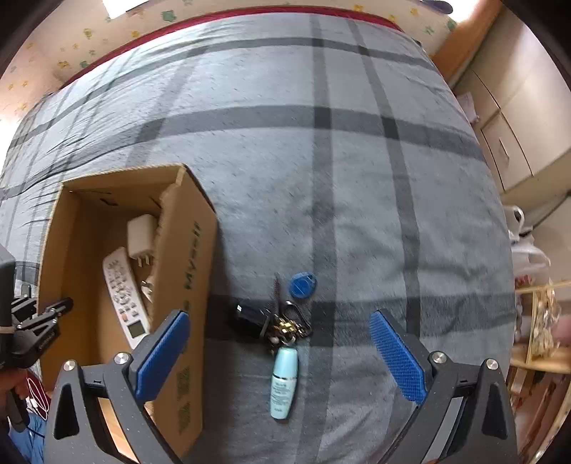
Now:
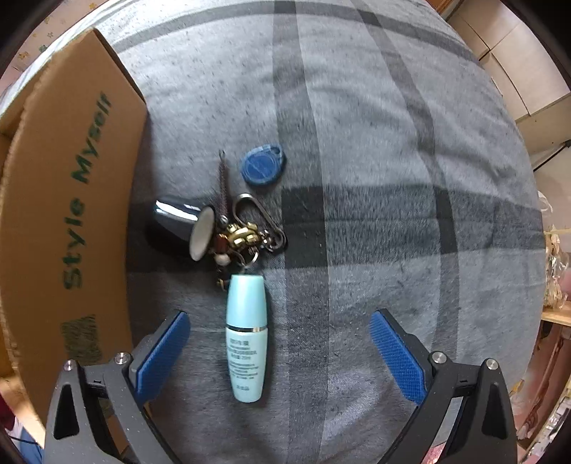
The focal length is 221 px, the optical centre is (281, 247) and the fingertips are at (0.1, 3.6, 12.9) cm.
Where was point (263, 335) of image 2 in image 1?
[293, 382]
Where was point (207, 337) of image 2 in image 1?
[258, 380]
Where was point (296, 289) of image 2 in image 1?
[314, 358]
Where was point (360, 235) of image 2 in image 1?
[354, 330]
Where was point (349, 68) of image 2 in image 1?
[366, 203]
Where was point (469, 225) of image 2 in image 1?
[432, 320]
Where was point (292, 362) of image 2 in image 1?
[307, 397]
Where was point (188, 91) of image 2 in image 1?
[250, 212]
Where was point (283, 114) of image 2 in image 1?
[317, 248]
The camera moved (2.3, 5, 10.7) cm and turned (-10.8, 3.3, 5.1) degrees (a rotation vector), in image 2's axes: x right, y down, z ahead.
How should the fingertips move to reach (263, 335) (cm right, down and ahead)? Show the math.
In image 1: (293, 382)
Lens distortion: too large to triangulate
Estimated depth ≈ 12.6 cm
Right of the camera ≈ -1.1 cm
Down from the camera ≈ 5.3 cm
Offset = (right, down, depth) − fingertips = (-1.1, 5.3, 12.6) − (0.1, 3.6, 12.9) = (-1.2, 1.7, -0.3) cm
Would closing now pinch that exact spot? maybe
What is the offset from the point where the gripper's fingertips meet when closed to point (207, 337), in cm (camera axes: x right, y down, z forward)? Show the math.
In image 1: (258, 380)
Lens distortion: too large to triangulate
Estimated depth ≈ 13.7 cm
Right of the camera ≈ -5.1 cm
Down from the camera ≈ 6.2 cm
Offset = (right, down, depth) − fingertips = (-5.1, 6.2, 13.7) − (0.1, 3.6, 12.9) = (-5.2, 2.6, 0.8) cm
Would closing now pinch that exact spot? no
